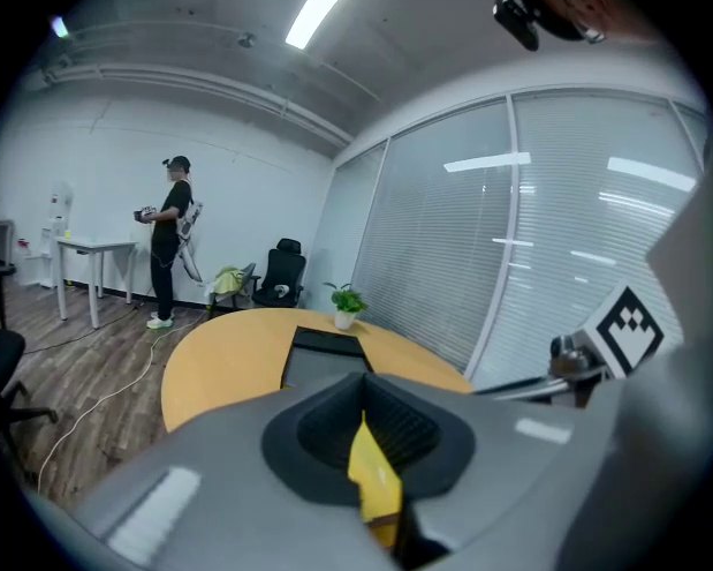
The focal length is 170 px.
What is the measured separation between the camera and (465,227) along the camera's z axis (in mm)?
809

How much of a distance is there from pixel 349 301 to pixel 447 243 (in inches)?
24.46

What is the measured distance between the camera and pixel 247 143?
1.747 m

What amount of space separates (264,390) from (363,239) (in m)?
1.351

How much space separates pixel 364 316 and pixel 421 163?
124.1 centimetres

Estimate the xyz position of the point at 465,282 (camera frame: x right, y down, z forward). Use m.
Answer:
(0.542, -0.018, 0.780)

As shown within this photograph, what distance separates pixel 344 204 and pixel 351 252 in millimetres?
674

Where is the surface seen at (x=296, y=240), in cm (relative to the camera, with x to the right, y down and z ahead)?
(-87.7, -66.1, 243.2)

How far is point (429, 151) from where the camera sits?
104.1 cm

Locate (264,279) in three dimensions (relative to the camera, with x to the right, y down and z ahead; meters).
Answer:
(-1.238, -0.079, 2.178)

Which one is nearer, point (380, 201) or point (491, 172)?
point (491, 172)

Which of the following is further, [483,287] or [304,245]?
[304,245]

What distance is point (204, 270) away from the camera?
183.3 centimetres

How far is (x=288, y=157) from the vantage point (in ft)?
6.882

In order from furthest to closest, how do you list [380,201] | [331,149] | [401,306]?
[331,149], [380,201], [401,306]

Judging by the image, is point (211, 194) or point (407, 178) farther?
point (211, 194)

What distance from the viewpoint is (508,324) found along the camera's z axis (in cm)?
60.0

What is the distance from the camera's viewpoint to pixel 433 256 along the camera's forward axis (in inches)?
37.20

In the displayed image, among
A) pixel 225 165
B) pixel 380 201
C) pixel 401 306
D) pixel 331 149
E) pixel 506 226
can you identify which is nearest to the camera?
pixel 506 226

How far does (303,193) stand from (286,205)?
1.077ft

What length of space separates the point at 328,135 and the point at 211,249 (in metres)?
2.202

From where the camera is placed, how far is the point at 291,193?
2.251m

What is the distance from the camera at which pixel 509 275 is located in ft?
2.050
